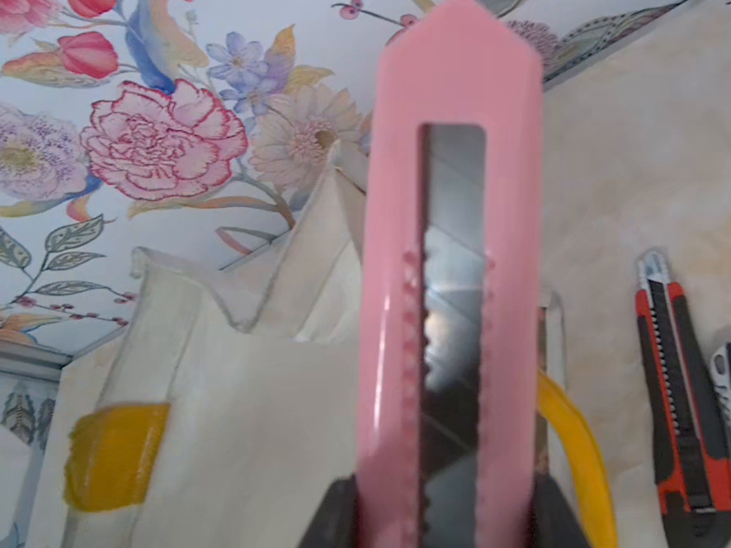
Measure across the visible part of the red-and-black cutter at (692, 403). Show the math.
Physical size ≈ 3.6 cm
Edges: (651, 409), (716, 401)
Apparent size = √((716 − 651)² + (409 − 401)²) = 65 px
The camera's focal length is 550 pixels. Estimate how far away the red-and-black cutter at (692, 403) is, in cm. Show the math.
Distance = focal length × physical size / apparent size = 550 × 3.6 / 65 = 30.5 cm
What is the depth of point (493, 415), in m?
0.081
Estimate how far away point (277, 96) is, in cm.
47.2
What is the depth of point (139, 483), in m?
0.224
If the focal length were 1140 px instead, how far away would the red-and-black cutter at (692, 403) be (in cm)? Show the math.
Distance = focal length × physical size / apparent size = 1140 × 3.6 / 65 = 63.1 cm
